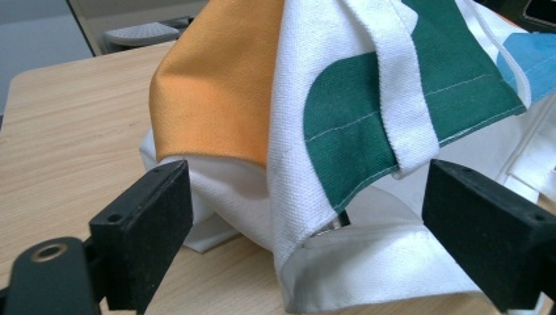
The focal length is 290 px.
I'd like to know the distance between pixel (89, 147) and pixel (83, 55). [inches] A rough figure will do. Somewhere around 49 in.
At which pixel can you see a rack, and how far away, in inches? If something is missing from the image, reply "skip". skip
